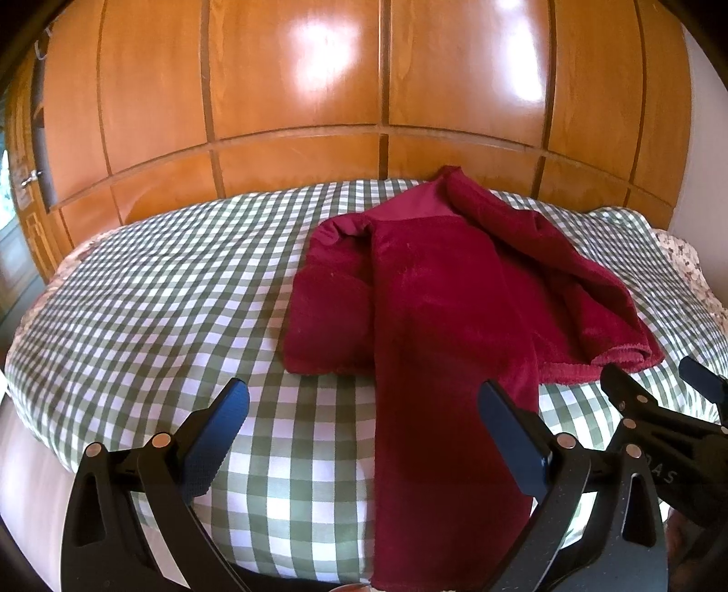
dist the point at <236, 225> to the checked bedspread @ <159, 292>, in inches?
Roughly 7.5 inches.
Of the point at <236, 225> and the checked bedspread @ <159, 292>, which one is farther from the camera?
The point at <236, 225>.
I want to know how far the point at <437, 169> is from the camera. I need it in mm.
Roughly 612 millimeters.
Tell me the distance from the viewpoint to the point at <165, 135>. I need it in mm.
Roughly 488 millimeters.
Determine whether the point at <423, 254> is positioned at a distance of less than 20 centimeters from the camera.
No.
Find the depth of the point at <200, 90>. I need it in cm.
Roughly 43.6 centimeters.
